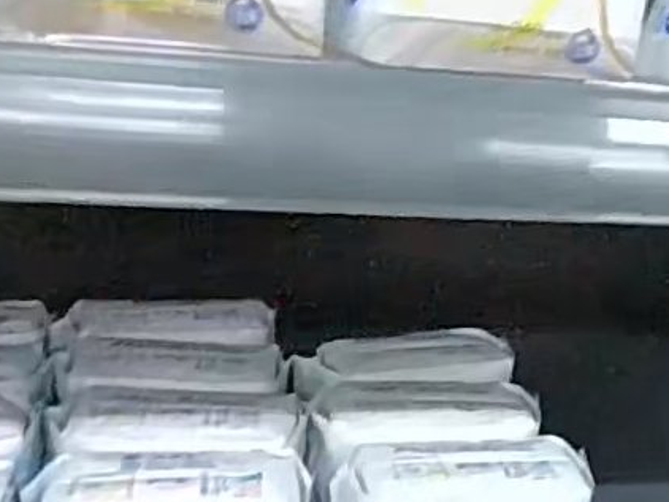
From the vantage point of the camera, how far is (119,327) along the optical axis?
0.476 metres

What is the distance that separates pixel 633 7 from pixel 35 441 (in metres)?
0.282

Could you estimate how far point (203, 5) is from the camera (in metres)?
0.271

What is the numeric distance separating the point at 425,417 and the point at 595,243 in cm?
55.8

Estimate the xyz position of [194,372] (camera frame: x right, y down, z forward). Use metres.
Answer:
(-0.064, 0.057, 0.431)

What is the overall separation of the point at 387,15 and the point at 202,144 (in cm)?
9.8

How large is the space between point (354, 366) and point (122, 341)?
0.116m

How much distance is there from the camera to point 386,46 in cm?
27.9

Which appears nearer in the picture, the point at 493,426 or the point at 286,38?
the point at 286,38

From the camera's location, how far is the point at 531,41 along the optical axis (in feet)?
0.931

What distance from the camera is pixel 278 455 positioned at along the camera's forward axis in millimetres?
371

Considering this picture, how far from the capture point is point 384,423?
395 millimetres

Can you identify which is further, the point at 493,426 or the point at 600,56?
the point at 493,426

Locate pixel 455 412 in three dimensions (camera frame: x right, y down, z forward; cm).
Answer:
(5.6, 7.4, 40.7)

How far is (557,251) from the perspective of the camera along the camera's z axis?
2.996ft

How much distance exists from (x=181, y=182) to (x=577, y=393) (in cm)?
67.3

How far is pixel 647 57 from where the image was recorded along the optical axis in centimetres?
32.0

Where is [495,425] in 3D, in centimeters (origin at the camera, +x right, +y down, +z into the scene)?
(7.3, 7.9, 39.9)

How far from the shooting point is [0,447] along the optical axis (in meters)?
0.368

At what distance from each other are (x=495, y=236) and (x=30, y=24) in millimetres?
702
